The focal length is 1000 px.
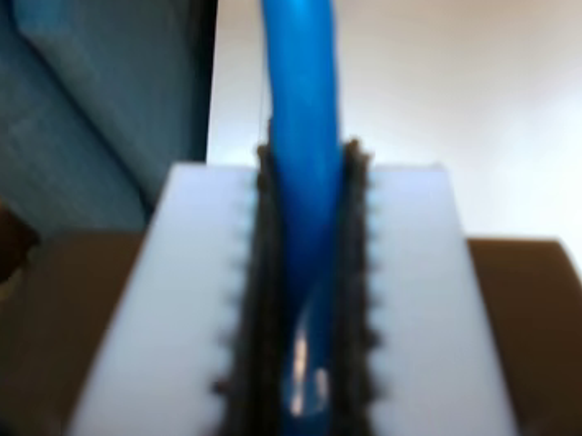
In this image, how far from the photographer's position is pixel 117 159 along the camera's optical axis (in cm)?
124.2

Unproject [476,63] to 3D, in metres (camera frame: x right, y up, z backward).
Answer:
(0.296, 0.248, -1.580)

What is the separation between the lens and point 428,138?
1544mm

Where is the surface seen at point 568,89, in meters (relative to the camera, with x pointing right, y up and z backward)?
(0.436, 0.203, -1.554)

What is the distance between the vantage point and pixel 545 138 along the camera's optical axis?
5.013 ft

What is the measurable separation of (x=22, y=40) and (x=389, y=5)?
817 millimetres

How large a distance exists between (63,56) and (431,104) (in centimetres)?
72.2

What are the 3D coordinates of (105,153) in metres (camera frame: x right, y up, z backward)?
(-0.220, 0.077, -1.199)

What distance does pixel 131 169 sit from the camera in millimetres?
1277

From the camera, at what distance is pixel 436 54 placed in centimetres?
159.0

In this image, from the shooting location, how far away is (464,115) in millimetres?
1551

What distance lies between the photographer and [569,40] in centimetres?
158.3

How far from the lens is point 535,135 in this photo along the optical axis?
1.531m

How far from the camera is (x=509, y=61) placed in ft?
5.174
